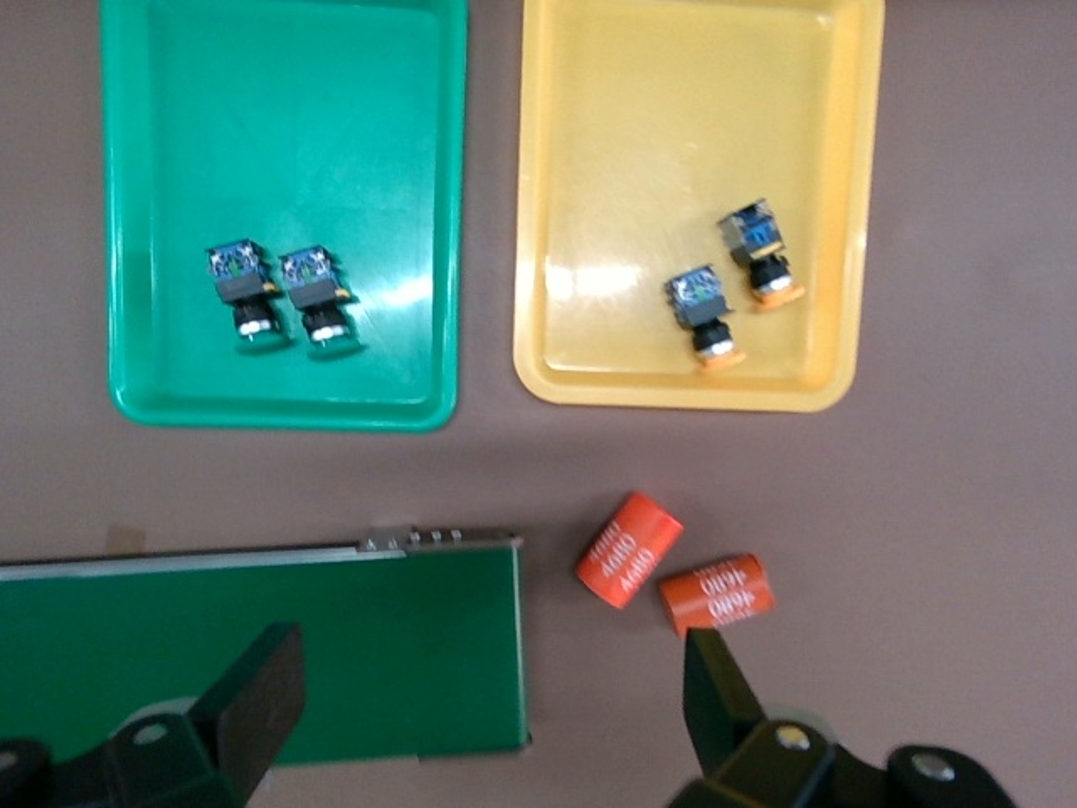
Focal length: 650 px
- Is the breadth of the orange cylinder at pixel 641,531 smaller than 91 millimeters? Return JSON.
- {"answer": true}
